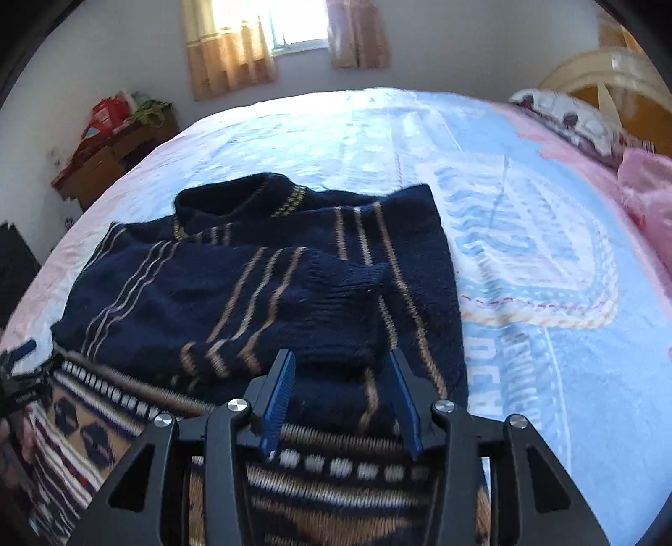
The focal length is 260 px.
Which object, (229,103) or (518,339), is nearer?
(518,339)

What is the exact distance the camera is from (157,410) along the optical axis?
131 mm

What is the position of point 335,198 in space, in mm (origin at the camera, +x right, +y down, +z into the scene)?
(-4, -86, 234)

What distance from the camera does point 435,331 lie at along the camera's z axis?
14.5 cm

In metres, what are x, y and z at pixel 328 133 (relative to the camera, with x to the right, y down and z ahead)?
(-0.021, -0.303, 0.439)

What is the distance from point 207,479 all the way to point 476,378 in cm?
15.5

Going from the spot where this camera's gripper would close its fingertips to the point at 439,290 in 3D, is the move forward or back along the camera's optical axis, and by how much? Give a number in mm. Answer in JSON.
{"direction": "forward", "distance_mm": 35}

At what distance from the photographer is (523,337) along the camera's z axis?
149mm

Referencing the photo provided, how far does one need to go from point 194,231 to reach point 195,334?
0.14m

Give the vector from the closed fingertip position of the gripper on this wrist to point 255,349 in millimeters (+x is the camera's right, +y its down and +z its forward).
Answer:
(-51, 0, 15)

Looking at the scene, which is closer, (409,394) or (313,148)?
(409,394)

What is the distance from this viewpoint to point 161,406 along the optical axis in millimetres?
133

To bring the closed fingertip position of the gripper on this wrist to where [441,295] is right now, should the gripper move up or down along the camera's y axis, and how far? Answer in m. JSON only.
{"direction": "up", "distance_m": 0.032}

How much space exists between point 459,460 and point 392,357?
6.2 centimetres

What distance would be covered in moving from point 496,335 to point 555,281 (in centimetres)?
9.9

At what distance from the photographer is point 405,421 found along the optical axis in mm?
80

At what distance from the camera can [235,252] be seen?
0.21m

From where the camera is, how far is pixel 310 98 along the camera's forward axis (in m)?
0.84

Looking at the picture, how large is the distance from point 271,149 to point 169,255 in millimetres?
302

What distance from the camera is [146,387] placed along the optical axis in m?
0.14

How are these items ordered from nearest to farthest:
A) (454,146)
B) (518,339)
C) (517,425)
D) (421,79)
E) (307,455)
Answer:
(517,425) → (307,455) → (518,339) → (454,146) → (421,79)

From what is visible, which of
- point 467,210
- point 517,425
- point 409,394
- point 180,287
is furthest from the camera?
point 467,210

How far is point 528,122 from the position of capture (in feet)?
1.75

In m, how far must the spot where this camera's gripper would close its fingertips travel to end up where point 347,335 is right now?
0.02

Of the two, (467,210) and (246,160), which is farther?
(246,160)

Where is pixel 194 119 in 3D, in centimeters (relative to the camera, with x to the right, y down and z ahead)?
(-132.4, -154.6, 169.0)

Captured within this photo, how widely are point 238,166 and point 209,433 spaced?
1.426 feet
